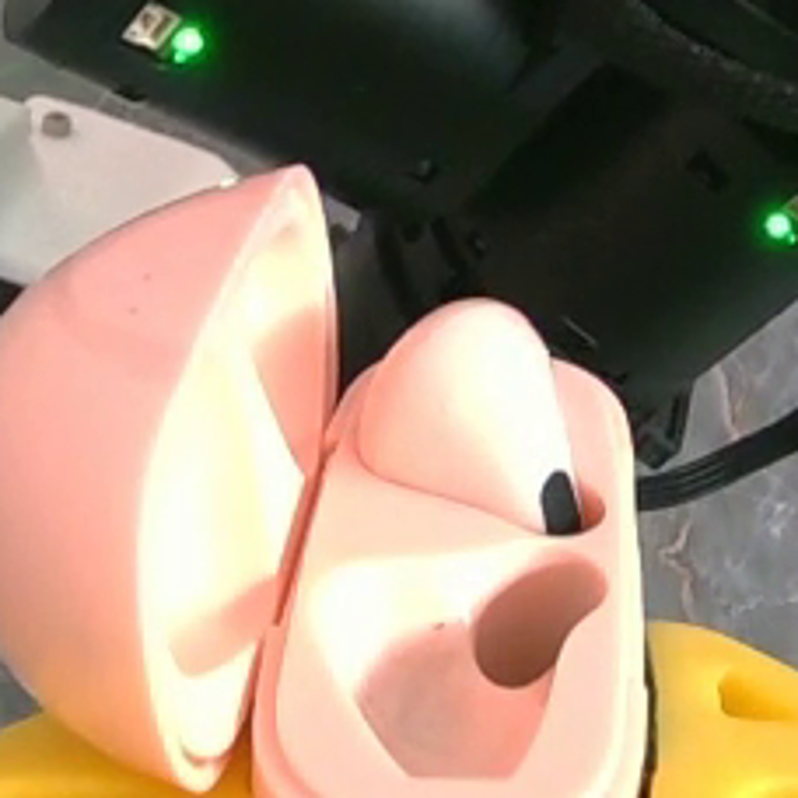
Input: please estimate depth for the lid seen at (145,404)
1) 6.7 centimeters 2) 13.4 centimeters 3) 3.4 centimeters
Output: 1
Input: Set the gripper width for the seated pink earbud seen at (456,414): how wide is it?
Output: 1.3 centimeters
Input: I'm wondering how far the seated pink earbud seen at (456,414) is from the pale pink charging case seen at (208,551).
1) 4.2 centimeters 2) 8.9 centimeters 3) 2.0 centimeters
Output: 3
